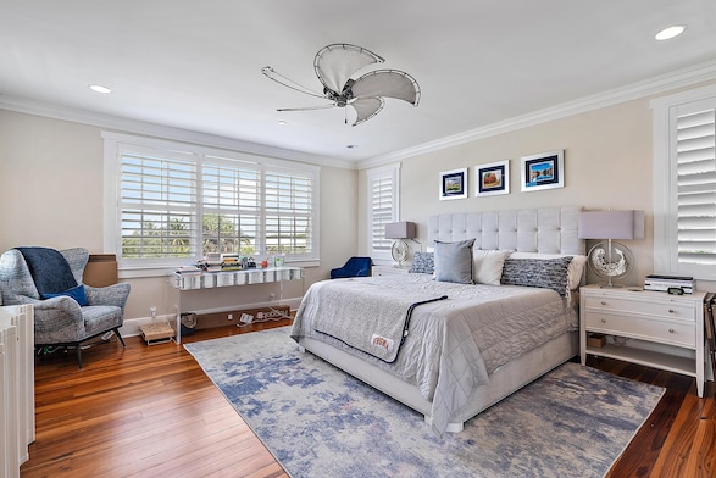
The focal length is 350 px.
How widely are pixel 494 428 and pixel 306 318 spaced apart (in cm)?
185

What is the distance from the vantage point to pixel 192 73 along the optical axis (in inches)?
116

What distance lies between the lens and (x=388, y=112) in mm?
3762

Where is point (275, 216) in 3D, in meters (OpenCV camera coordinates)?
(-1.25, -0.34, 5.33)

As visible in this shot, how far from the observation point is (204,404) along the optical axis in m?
2.44

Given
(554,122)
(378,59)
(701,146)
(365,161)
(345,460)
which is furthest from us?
(365,161)

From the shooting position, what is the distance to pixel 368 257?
228 inches

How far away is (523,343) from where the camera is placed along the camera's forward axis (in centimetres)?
243

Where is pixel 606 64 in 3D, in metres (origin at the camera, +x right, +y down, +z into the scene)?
(1.95, -1.37, 2.65)

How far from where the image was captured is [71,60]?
278cm

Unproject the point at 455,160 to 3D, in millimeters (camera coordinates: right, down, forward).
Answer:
(1310, -1049, 4581)

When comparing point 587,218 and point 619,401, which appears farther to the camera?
point 587,218

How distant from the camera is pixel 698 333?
7.79ft

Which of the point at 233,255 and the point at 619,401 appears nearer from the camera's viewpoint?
the point at 619,401

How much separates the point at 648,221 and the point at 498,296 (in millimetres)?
1659

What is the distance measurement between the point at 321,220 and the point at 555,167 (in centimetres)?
353

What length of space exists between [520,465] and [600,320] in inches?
69.4

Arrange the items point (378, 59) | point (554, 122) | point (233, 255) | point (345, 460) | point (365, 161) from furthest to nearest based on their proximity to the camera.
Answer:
1. point (365, 161)
2. point (233, 255)
3. point (554, 122)
4. point (378, 59)
5. point (345, 460)

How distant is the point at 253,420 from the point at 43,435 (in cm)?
117

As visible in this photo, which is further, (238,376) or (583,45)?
(238,376)

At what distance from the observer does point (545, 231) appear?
3547 mm

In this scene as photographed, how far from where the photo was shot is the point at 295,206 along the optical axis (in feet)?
18.2

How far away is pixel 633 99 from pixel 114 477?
4604 mm
